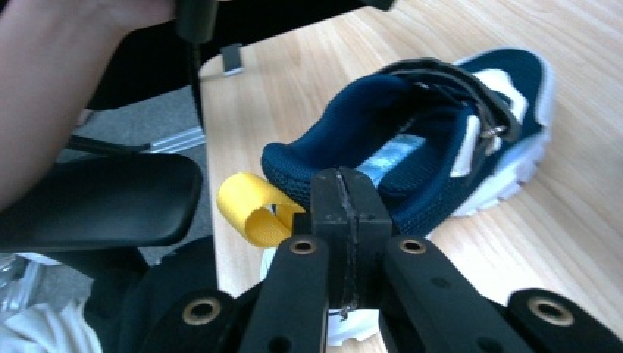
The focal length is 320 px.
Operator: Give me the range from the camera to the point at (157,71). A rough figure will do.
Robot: 1.10 metres
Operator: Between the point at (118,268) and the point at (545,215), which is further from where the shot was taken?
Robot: the point at (118,268)
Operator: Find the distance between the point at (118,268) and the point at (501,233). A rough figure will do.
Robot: 0.35 metres
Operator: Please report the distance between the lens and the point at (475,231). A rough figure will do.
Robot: 0.19 metres
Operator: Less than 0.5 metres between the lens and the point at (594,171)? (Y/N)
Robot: Y
